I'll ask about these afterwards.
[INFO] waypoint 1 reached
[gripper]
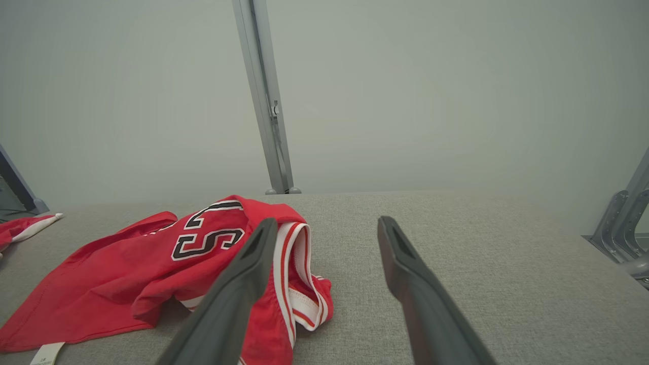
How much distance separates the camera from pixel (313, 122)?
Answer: 68.5 cm
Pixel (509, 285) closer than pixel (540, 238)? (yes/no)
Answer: yes
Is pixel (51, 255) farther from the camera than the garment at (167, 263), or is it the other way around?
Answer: pixel (51, 255)
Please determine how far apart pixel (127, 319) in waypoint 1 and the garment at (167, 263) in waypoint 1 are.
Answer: 8.0 cm
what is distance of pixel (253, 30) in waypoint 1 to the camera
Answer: 59.1 cm
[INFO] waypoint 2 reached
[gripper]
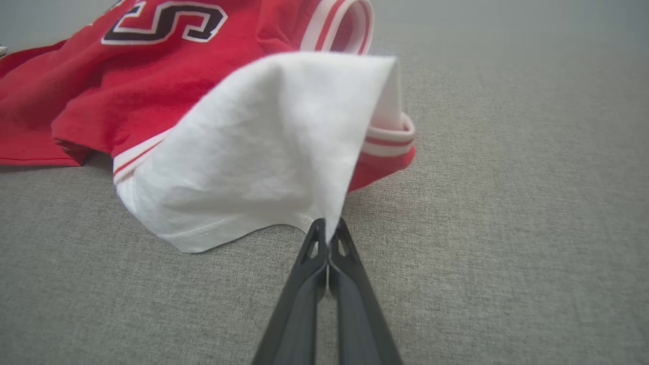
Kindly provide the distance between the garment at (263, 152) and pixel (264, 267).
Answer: 6.3 cm
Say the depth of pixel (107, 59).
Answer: 13.3 cm
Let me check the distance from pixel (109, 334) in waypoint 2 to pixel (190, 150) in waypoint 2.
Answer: 10.3 cm
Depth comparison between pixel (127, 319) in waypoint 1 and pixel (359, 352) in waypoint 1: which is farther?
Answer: pixel (127, 319) in waypoint 1
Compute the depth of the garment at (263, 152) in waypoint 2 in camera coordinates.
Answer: 9.0 cm
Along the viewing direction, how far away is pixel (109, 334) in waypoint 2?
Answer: 11.6 cm
